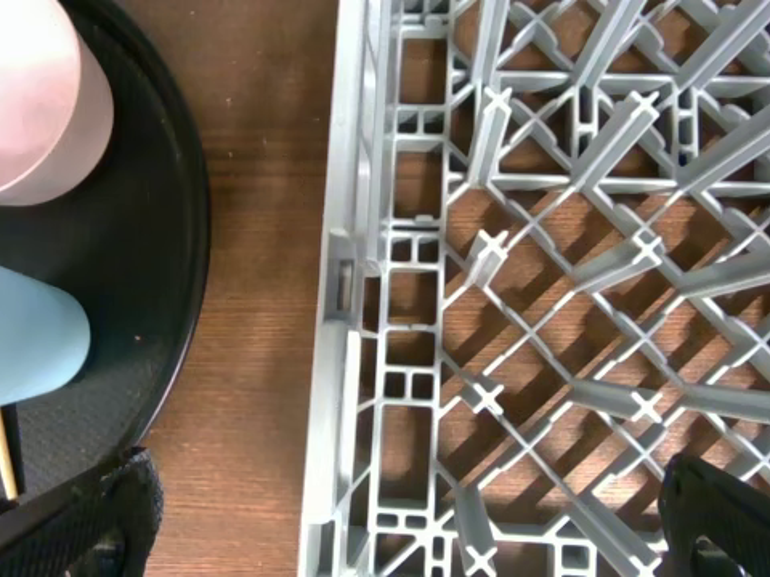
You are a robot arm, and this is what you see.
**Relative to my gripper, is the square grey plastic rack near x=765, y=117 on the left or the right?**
For alignment with the square grey plastic rack near x=765, y=117, the direction of travel is right.

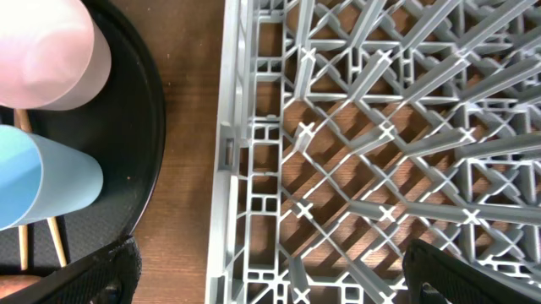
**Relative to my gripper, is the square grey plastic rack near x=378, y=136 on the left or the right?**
For alignment with the square grey plastic rack near x=378, y=136, the direction of travel is right.

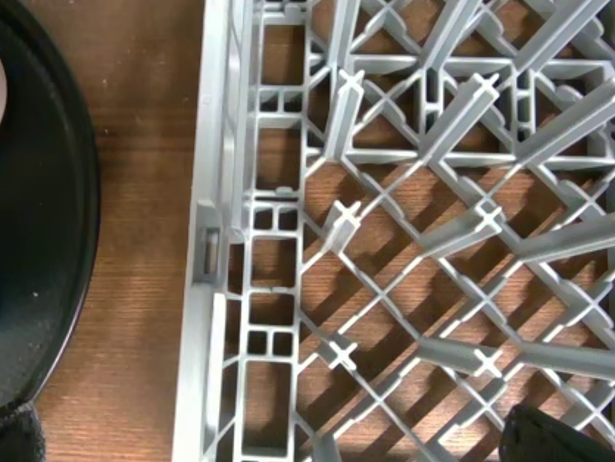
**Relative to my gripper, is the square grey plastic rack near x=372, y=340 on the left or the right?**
For alignment with the square grey plastic rack near x=372, y=340, the direction of travel is right.

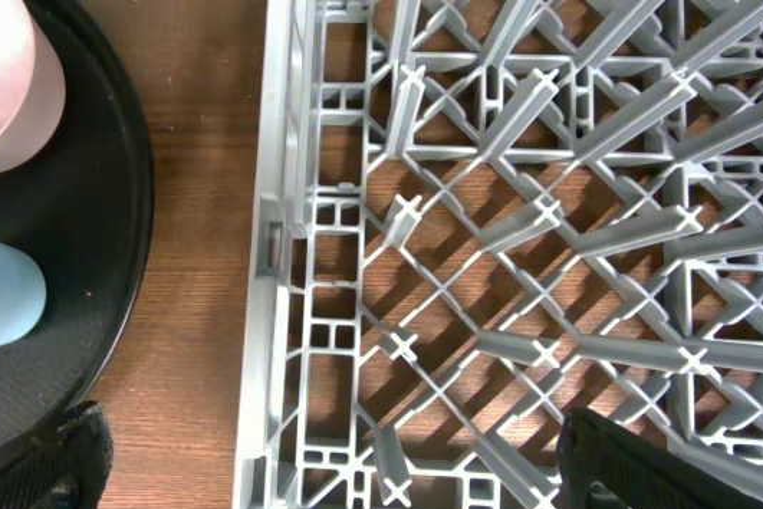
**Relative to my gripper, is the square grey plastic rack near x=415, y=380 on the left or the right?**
For alignment with the square grey plastic rack near x=415, y=380, the direction of travel is right.

